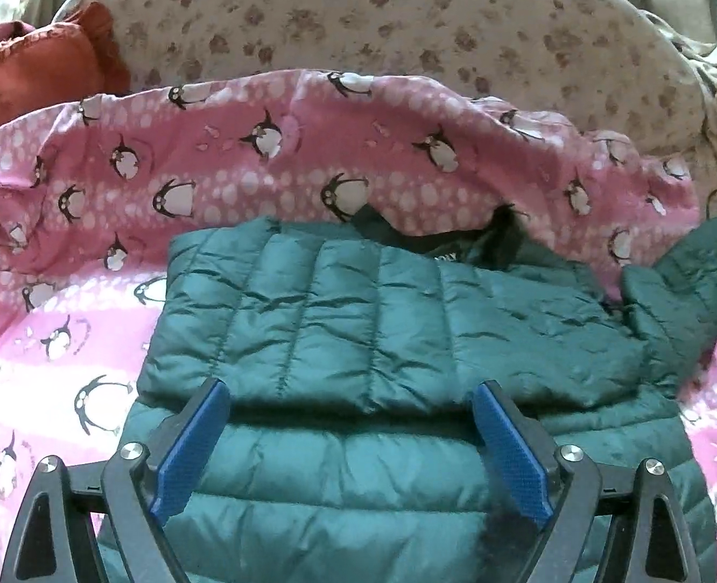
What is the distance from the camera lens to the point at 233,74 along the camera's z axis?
0.313m

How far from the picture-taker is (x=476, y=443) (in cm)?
17.0

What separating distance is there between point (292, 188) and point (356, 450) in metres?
0.265

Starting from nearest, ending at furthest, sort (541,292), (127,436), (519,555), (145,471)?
1. (145,471)
2. (519,555)
3. (127,436)
4. (541,292)

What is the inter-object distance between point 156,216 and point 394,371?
0.306 m

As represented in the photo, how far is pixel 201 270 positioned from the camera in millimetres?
226

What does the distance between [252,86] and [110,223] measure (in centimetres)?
23.4

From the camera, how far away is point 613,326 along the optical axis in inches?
9.82

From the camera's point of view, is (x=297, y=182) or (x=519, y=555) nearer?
(x=519, y=555)

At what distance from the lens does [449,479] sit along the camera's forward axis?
0.487 feet

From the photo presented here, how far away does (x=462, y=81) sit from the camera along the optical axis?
316mm

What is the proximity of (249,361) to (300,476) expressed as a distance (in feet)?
0.236

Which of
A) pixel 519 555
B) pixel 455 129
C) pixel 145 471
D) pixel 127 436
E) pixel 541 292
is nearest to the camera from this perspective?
pixel 145 471

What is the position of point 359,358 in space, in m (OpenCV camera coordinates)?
(0.001, 0.039, 0.191)

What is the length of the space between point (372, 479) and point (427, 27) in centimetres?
43.4

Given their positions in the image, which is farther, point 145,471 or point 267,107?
point 267,107

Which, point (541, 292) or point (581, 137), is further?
point (581, 137)

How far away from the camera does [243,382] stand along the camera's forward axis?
0.172m

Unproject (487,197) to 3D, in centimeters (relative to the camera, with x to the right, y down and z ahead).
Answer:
(14.2, -10.3, 33.8)

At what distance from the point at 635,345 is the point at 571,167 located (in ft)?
0.713

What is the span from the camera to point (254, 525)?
0.122 m

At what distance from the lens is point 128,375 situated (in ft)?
0.657

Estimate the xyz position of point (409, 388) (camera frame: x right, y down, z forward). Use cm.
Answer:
(2.9, 5.4, 17.9)
